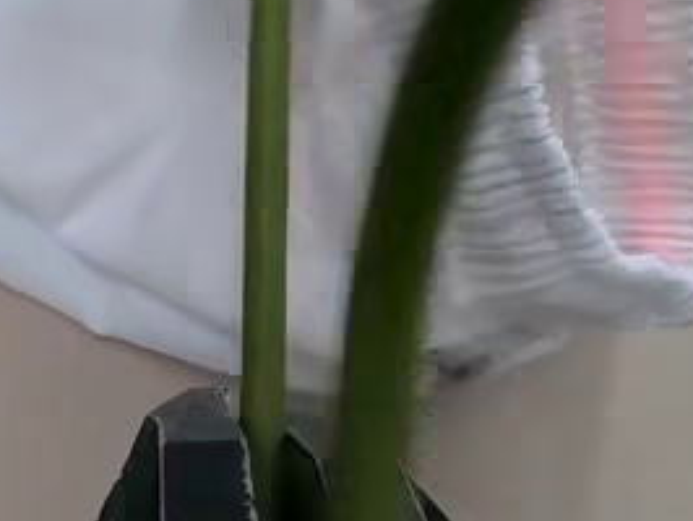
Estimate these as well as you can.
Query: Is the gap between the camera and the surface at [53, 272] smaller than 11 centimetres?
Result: No
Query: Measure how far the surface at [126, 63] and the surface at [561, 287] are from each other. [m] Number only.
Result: 0.100
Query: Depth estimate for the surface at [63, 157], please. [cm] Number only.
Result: 19.6
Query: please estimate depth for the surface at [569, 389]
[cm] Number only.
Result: 22.4
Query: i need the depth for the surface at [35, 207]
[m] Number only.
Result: 0.192
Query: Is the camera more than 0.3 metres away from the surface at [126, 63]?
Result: No
